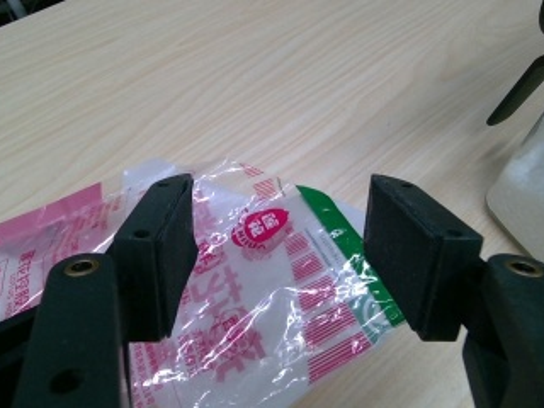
Input: When you look at this picture and think about how far things are from the camera, which would you say is nearer, point (391,29) or the packet located at (271,281)?
Output: That's the packet located at (271,281).
Input: Is point (393,242) further back in the scene than point (257,152)? Return a boolean.
Output: False
Input: For point (22,99) and point (296,274), which is farther from the camera?
Output: Point (22,99) lies farther out.
Input: How far away does point (488,101) sit from the point where this was shot?
Output: Point (488,101) sits about 26.8 centimetres away.
Input: Has point (345,170) got more than 30 centimetres of space between it and the camera? Return a boolean.
Output: False
Input: Tell me how far it is between the packet located at (271,281) and point (393,242).
Output: ~8.9 centimetres
Input: Find the distance between point (345,170) and point (488,101).
Output: Approximately 12.3 centimetres.
